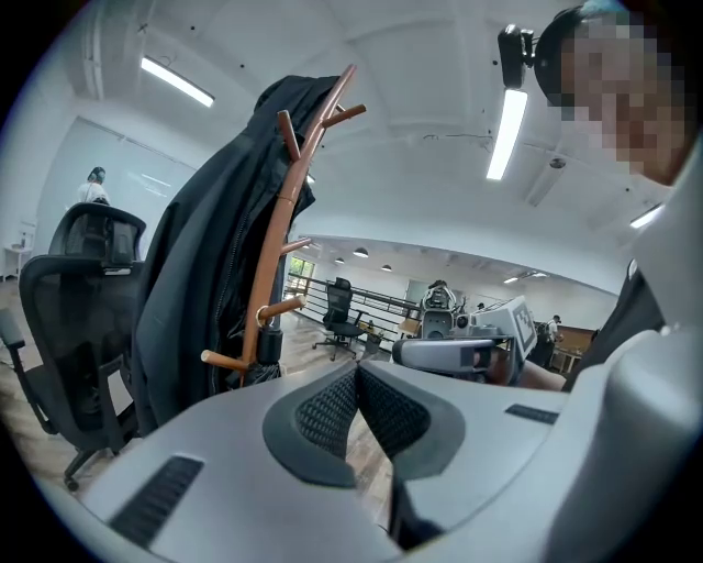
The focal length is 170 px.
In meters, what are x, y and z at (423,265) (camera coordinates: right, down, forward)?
(2.004, -0.429, 4.515)

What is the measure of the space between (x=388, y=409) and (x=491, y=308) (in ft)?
0.665

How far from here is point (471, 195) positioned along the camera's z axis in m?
2.825

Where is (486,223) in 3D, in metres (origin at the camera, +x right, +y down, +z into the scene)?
(2.703, -1.158, 2.752)

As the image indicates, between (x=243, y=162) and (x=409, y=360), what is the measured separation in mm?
388

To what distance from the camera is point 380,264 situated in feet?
16.135

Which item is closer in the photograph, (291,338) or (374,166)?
(291,338)

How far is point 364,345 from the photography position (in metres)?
3.104

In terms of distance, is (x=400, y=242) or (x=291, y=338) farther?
(x=400, y=242)

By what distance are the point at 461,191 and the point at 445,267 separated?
213.5 centimetres

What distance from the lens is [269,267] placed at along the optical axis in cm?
26.3

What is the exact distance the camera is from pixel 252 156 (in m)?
0.238

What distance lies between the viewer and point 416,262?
4.577m

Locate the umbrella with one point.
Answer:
[266, 350]

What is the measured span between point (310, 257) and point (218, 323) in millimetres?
5095

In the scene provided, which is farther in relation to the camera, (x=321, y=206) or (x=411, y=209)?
(x=321, y=206)

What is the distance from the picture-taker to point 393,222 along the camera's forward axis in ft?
11.590

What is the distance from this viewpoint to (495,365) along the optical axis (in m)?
0.140
